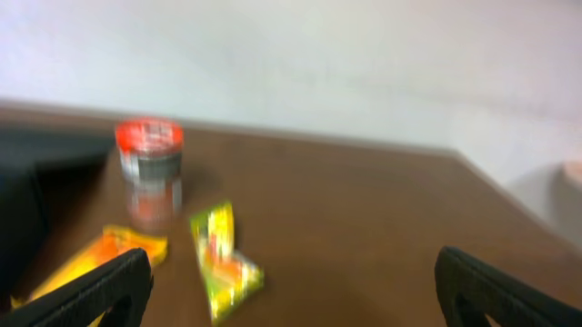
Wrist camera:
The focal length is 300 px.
Operator: Which has more distance from the camera: the container at column 150, row 136 or the green packet at column 231, row 273? Use a full sentence.
Robot: Between the green packet at column 231, row 273 and the container at column 150, row 136, the greater distance from the camera belongs to the container.
Operator: Need to know how long the container at column 150, row 136 is before moving on. (in mm) Use a full sentence.
Robot: The longest visible dimension of the container at column 150, row 136 is 130 mm.
